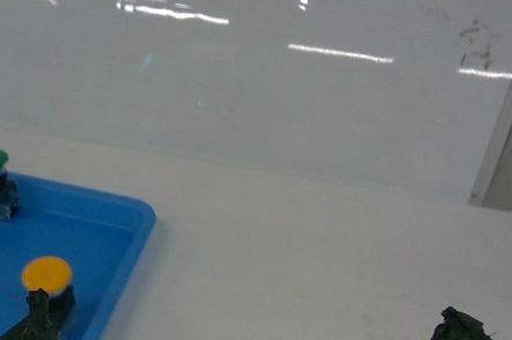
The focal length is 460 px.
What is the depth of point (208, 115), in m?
0.656
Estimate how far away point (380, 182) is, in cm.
65.5
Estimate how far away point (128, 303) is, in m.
0.439
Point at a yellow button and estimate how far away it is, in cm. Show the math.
Position in the image: (50, 273)
Edge pixels: (24, 268), (70, 280)
Span in pixels = √((70 - 24)² + (280 - 268)²) = 48 px
True span ≈ 3.8 cm
Depth = focal length · true span / span in pixels = 460 · 3.8 / 48 = 36.4 cm
